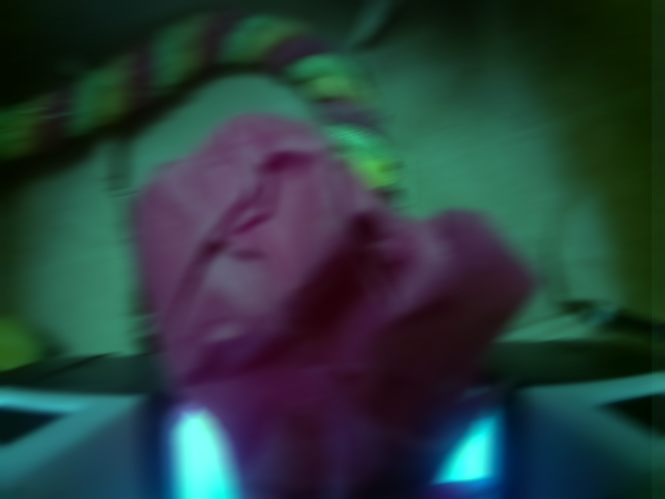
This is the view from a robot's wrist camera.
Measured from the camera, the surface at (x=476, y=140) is 13.9 cm away.
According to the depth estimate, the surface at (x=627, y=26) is 9.0 cm from the camera.
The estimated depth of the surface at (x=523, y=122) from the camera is 13.7 cm.
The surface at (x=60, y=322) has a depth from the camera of 12.4 cm.
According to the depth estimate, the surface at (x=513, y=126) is 13.8 cm from the camera.
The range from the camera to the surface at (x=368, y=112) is 12.5 cm.
